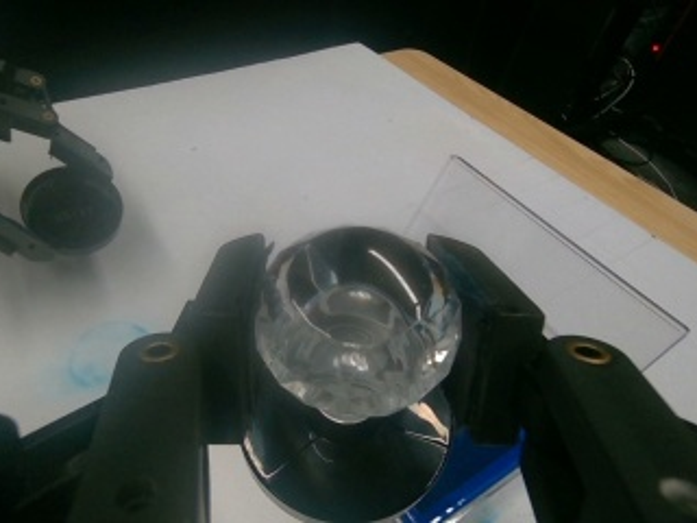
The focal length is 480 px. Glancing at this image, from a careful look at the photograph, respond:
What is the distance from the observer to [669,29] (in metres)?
1.70

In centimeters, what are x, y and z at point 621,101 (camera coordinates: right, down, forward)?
(98.2, -58.0, 179.6)

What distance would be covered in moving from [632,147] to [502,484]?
78.78 inches

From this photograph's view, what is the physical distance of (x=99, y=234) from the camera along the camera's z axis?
0.26 metres

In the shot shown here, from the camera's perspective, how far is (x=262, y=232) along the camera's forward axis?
339mm

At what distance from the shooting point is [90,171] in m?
0.26

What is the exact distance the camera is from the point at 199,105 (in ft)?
1.47

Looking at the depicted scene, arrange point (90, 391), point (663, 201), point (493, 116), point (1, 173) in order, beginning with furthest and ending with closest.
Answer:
1. point (493, 116)
2. point (663, 201)
3. point (1, 173)
4. point (90, 391)

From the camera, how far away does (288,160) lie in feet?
1.33

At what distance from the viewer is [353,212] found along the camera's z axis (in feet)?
1.21

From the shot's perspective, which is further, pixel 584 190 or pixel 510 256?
pixel 584 190

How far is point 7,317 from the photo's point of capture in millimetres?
264

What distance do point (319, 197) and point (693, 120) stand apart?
1.81 m

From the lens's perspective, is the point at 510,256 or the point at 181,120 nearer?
the point at 510,256

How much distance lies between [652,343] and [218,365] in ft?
0.67

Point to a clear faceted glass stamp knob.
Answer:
(358, 321)

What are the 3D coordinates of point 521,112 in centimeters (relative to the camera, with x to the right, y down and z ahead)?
(19.3, -16.8, 55.0)

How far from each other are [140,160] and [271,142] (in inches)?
4.46
